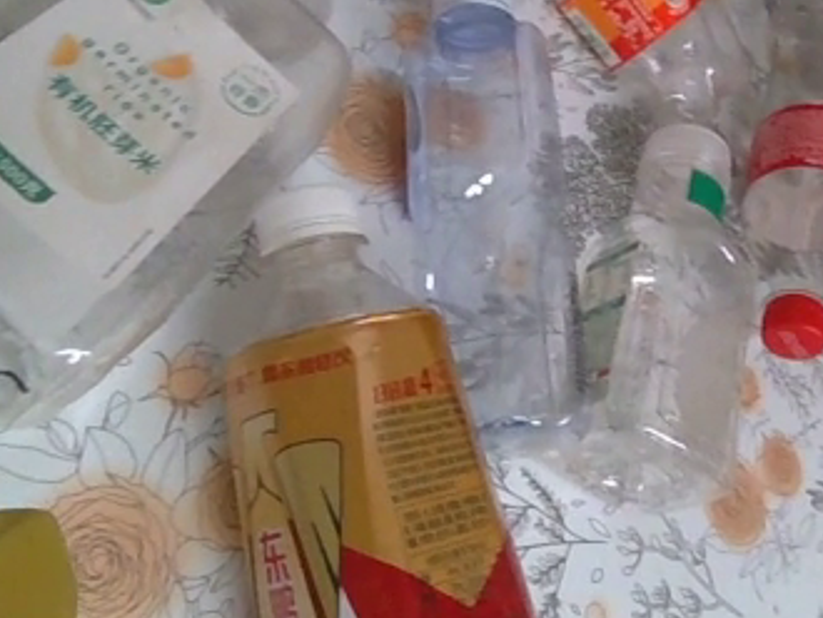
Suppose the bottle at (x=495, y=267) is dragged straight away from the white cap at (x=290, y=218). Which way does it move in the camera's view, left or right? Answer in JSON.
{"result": "right"}
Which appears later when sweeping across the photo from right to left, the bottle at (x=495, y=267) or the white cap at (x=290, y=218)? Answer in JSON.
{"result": "the white cap"}
